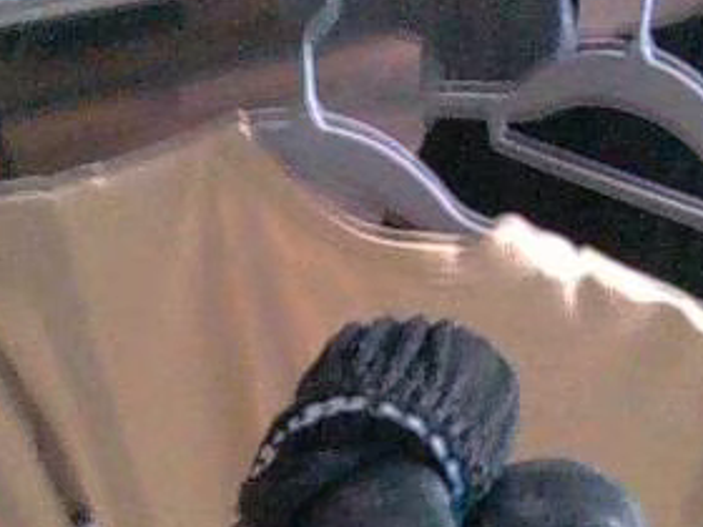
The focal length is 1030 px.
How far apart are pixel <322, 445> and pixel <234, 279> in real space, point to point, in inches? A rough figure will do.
Close to 13 in.
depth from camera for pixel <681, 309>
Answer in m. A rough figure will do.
0.37 m, roughly.
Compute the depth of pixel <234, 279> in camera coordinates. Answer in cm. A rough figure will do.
42 cm, roughly.
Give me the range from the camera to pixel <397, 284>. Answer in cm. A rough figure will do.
About 39 cm from the camera.
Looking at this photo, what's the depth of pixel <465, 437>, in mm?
Its depth is about 82 mm.
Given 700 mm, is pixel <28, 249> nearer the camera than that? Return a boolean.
True
